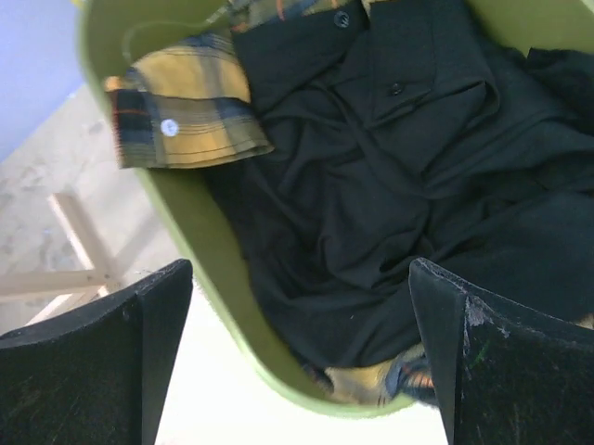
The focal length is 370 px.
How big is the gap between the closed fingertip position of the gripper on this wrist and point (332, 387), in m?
0.11

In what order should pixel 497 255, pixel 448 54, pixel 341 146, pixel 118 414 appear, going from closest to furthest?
pixel 118 414 → pixel 497 255 → pixel 448 54 → pixel 341 146

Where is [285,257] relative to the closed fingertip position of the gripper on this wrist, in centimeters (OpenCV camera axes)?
(-1.4, 0.9, 15.8)

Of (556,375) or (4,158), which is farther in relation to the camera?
(4,158)

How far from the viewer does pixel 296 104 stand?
30.1cm

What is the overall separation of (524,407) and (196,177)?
29.5 centimetres

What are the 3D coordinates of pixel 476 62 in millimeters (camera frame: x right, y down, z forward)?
(108, -103, 225)

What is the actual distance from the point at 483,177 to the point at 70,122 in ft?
1.73

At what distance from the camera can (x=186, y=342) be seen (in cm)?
42.9

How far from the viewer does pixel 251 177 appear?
1.016 feet

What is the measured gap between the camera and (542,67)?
0.752 feet

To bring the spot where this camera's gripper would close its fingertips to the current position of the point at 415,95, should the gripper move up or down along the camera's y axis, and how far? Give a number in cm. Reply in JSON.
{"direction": "up", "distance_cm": 10.1}

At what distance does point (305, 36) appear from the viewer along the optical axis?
304mm

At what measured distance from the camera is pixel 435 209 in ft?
0.93

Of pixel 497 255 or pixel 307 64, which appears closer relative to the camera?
pixel 497 255

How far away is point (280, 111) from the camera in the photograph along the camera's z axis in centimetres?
30.4

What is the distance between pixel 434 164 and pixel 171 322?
19.0cm

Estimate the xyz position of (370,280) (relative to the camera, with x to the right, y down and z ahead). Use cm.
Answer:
(4.7, 3.7, 25.6)

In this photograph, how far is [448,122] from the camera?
0.730ft

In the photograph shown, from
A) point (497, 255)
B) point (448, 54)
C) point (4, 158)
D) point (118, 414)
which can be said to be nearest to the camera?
point (118, 414)

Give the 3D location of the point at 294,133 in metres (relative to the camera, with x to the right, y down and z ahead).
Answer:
(-0.007, -0.077, 0.302)

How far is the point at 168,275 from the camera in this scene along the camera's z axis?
0.406 ft

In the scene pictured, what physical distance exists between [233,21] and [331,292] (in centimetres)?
26.7

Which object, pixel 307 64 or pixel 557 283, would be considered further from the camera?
pixel 307 64

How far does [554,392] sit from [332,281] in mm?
221

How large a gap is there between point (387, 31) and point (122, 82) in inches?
7.76

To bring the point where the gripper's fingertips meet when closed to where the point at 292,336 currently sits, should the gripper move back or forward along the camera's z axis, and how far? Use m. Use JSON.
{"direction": "forward", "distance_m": 0.099}
